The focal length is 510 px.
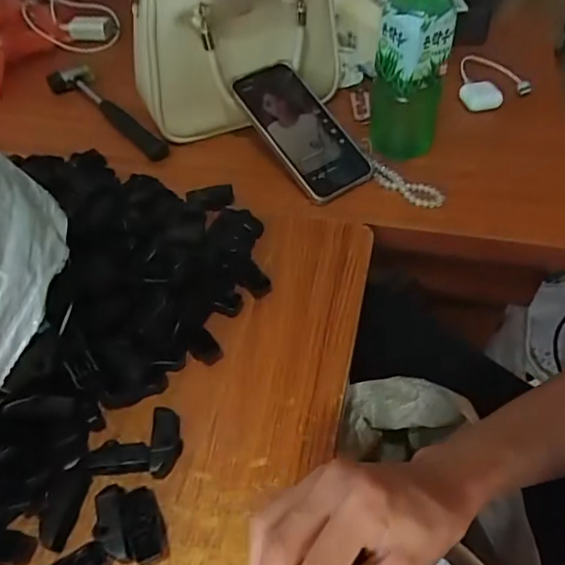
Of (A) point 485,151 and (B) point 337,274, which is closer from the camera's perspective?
(B) point 337,274

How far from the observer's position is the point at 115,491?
33.1 cm

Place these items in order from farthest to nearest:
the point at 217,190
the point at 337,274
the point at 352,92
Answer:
the point at 352,92 > the point at 217,190 > the point at 337,274

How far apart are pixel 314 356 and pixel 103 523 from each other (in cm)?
18.9

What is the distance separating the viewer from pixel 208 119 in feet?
1.96

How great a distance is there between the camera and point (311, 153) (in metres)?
0.53

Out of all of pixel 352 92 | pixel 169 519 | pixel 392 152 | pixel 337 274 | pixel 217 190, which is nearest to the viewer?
pixel 169 519

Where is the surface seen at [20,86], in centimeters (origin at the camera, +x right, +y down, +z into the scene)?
(-33.8, -25.2, 67.3)

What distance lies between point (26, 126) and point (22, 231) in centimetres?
39.0

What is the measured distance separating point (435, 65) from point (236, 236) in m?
0.25

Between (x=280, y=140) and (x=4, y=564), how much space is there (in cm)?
42.2

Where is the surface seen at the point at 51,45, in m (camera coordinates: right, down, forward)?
(-0.335, -0.343, 0.755)

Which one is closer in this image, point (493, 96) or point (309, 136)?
point (309, 136)

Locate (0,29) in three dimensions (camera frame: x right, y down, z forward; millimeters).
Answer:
(-404, -363, 750)

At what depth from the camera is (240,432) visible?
1.207 feet

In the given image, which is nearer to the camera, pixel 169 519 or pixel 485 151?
pixel 169 519

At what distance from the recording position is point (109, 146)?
0.61 metres

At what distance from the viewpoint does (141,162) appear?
59.5cm

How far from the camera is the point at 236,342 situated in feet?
1.37

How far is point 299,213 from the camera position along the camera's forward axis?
513 mm

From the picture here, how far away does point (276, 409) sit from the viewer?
379mm

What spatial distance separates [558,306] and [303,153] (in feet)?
2.13

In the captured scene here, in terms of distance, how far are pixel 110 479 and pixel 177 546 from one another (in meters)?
0.07
